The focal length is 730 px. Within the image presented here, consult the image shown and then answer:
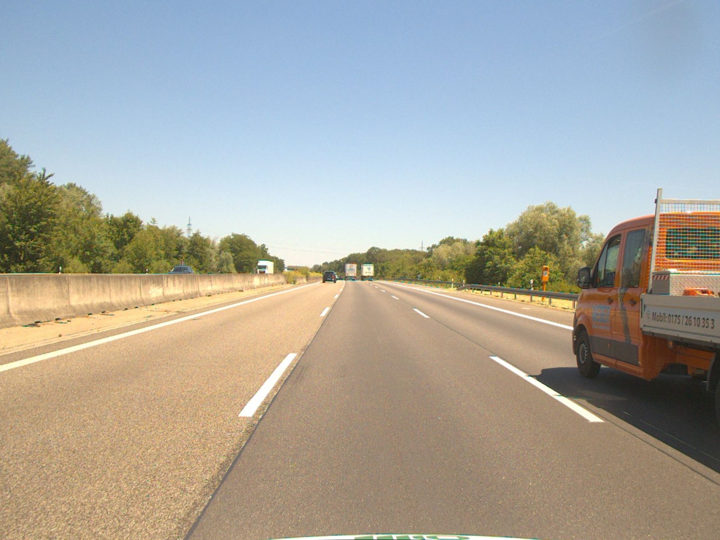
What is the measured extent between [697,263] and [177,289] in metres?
28.6

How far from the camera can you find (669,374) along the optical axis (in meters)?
8.27

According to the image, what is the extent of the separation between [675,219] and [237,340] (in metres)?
9.75

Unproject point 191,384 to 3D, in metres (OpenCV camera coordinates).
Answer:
(-2.20, 1.43, 9.53)

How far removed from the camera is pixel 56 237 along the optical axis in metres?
68.3

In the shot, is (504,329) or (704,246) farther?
(504,329)

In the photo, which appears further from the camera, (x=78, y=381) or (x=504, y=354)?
(x=504, y=354)

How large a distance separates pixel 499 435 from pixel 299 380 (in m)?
3.99

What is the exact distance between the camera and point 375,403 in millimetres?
8413

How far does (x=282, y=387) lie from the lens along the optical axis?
9399mm

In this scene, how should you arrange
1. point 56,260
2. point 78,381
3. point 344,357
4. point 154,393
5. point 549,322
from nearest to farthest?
point 154,393, point 78,381, point 344,357, point 549,322, point 56,260

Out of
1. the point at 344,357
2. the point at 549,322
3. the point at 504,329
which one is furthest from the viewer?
the point at 549,322

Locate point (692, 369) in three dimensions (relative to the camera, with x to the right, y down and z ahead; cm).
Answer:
(352, 101, 763)

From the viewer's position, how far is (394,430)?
7.05 metres

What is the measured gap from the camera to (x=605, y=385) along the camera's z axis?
32.6 ft

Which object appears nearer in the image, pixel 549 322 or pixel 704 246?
pixel 704 246

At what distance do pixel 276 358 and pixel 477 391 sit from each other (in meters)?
4.33

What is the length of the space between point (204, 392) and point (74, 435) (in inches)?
92.8

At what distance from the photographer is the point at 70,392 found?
29.0 ft

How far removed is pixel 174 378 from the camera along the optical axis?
394 inches

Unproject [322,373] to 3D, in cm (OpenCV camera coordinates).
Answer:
(-54, 144, 1056)

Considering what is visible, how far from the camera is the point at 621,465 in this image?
5824 millimetres

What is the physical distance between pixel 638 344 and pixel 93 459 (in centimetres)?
652
